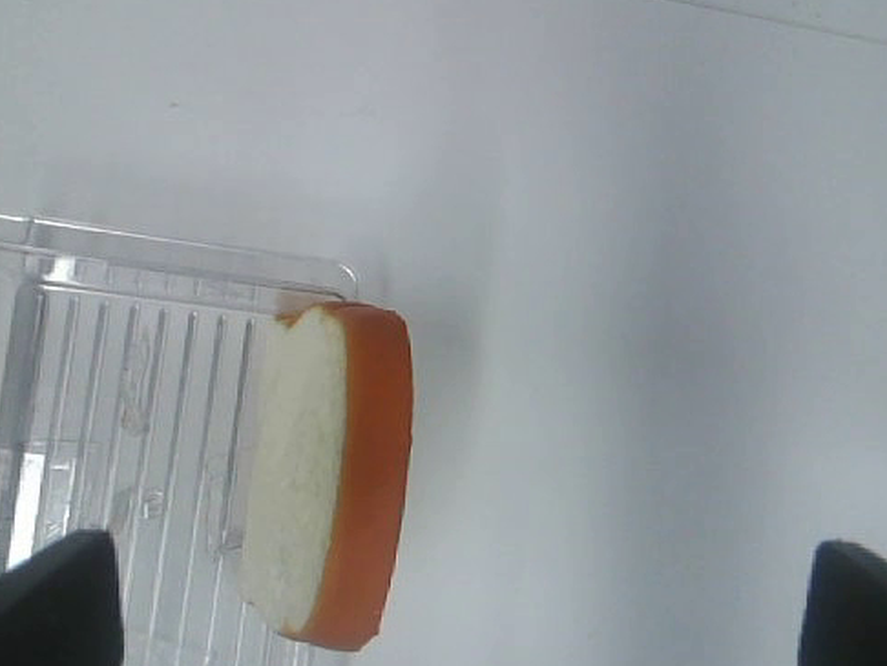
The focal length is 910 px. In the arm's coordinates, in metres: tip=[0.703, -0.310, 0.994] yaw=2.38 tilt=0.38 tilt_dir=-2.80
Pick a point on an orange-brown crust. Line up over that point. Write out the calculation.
Orange-brown crust: pixel (380, 374)
Going straight down, the gripper lands at: (380, 477)
Gap right in the picture ≈ 0.001 m
Gap up in the picture ≈ 0.026 m
Picture right, in the arm's axes = (cos(yaw), sin(yaw)) = (cos(2.38), sin(2.38)) = (-0.724, 0.690)
Picture up, in the arm's axes = (-sin(yaw), cos(yaw)) = (-0.690, -0.724)
Move = gap right × picture right + gap up × picture up = 0.001 × (-0.724, 0.690) + 0.026 × (-0.690, -0.724) = (-0.019, -0.018) m
Target = tip + move = (0.703, -0.310) + (-0.019, -0.018) = (0.684, -0.328) m
Length of the move = √((-0.019)² + (-0.018)²) = 0.026 m
Lined up already (within 0.02 m)? 0.026 ≥ 0.02, so no
